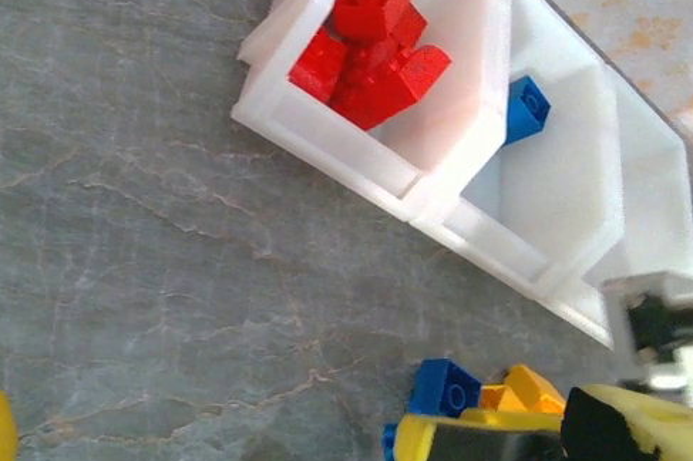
<question>Distance the end effector must still advance to draw even with the red lego at column 372, row 4?</question>
<answer>About 266 millimeters</answer>
<question>The gripper needs to line up with the red lego at column 372, row 4; what side-to-side move does that take?</question>
<answer>48 millimeters right</answer>
